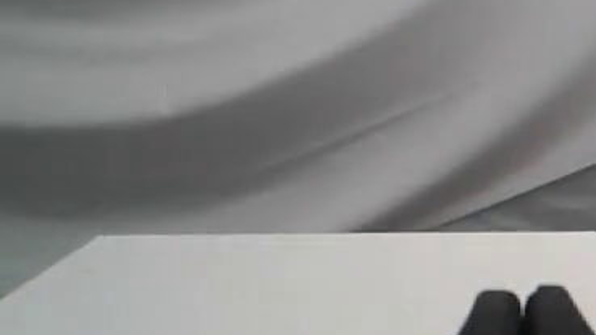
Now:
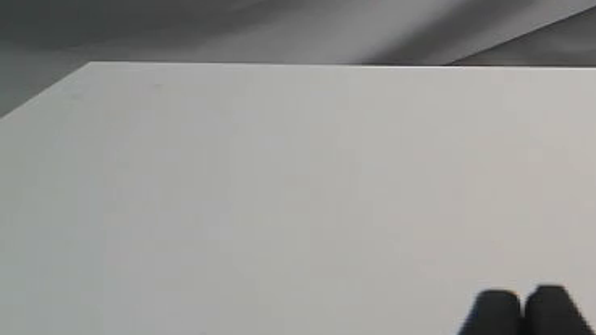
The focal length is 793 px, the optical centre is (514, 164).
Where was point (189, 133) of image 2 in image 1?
[189, 310]
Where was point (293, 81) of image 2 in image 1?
[294, 253]
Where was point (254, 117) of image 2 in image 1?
[254, 291]
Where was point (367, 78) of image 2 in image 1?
[368, 248]
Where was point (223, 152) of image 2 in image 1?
[222, 330]
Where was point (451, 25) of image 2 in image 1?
[451, 185]
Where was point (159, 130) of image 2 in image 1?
[159, 307]
